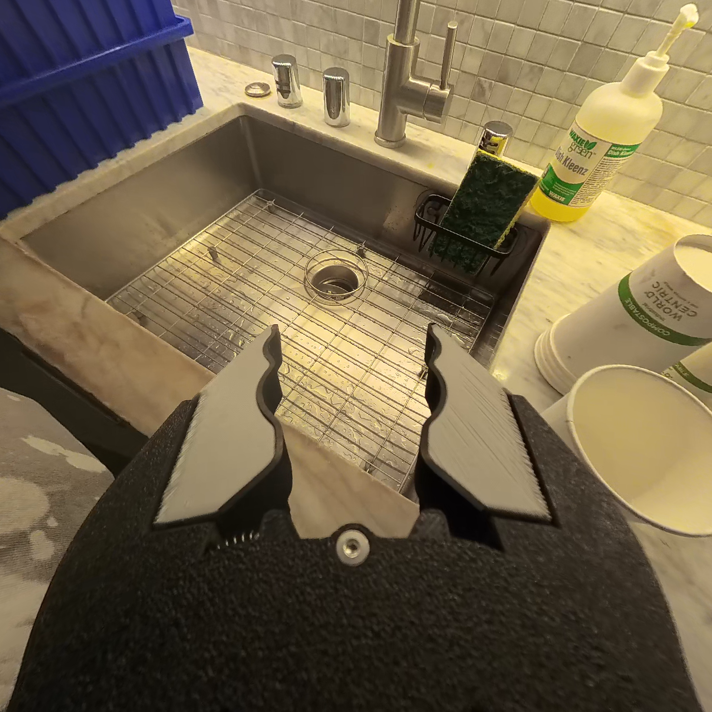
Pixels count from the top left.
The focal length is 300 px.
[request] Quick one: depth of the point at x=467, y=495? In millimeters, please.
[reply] 64
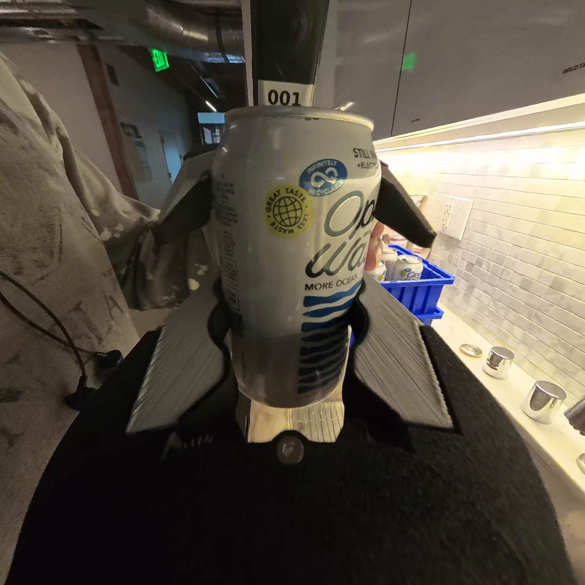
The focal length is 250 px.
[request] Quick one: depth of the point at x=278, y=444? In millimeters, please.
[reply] 53
